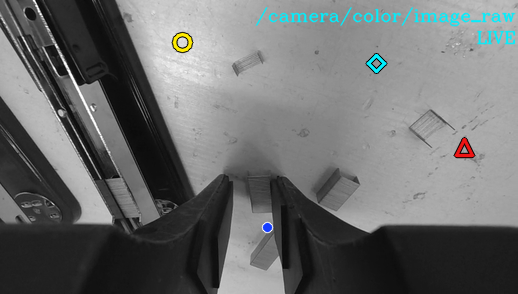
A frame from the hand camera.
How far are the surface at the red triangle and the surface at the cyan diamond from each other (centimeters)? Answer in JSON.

{"value_cm": 6.7}

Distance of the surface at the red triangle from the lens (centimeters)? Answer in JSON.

{"value_cm": 13.2}

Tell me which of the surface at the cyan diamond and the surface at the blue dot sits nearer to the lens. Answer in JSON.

{"value": "surface at the cyan diamond"}

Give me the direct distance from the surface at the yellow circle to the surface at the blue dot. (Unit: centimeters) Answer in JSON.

{"value_cm": 11.8}

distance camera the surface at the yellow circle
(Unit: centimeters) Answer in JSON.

{"value_cm": 11.5}

